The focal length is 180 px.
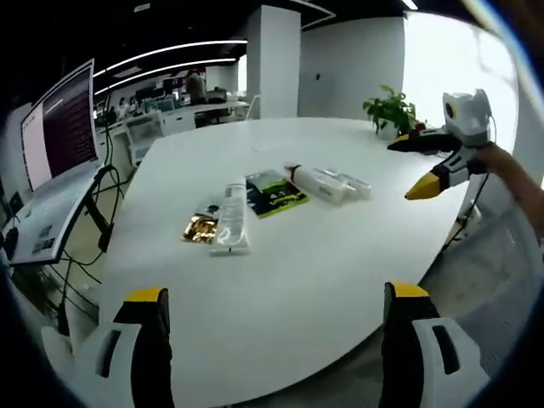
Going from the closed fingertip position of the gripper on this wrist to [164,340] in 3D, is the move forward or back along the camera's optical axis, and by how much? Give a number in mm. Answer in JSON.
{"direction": "back", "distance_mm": 68}

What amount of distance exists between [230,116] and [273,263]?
3.48m

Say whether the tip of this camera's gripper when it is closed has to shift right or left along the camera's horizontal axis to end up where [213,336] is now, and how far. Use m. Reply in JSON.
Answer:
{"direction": "left", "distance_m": 0.070}

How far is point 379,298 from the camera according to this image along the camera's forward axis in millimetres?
197

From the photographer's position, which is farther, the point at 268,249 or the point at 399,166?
the point at 399,166

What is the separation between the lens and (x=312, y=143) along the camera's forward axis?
721mm

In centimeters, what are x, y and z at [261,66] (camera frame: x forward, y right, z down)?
(221.4, -22.8, -215.4)

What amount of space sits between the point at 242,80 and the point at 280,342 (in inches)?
213.81

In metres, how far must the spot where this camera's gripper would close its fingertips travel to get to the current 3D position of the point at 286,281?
0.12

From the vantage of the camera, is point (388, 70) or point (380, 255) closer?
point (380, 255)

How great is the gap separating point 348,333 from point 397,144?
0.971 ft

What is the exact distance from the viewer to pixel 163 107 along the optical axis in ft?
9.64

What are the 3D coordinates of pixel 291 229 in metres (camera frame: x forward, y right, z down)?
(0.309, 0.026, 0.044)

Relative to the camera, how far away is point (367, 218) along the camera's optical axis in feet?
1.10

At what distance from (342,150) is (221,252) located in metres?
0.61

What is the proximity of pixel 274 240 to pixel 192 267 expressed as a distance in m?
0.14

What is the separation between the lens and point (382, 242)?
282 mm

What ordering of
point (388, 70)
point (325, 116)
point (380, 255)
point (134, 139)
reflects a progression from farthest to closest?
point (325, 116), point (388, 70), point (134, 139), point (380, 255)

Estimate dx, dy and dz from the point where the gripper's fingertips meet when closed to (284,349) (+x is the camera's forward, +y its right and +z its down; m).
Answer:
(0.029, 0.012, 0.112)

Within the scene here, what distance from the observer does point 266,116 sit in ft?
9.07

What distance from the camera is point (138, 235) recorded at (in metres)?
0.28

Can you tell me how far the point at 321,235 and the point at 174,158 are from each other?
1.910 ft

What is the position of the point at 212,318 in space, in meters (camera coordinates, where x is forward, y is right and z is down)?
(0.180, -0.077, 0.140)

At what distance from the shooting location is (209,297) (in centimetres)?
20.3

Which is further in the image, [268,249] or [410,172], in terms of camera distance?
[410,172]

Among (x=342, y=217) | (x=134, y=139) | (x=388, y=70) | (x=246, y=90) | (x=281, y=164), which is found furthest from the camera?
(x=246, y=90)

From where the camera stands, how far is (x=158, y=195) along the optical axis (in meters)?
0.39
